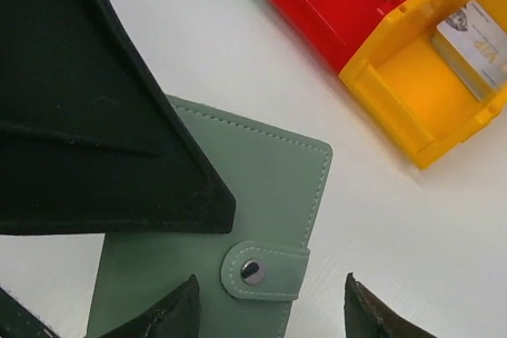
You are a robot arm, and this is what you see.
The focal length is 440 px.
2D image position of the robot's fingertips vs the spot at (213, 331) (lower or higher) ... higher
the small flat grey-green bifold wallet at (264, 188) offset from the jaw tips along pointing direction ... 3.5 centimetres
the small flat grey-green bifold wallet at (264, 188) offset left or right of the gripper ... 0.3 centimetres to the left
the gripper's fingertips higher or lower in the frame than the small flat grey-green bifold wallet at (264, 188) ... lower
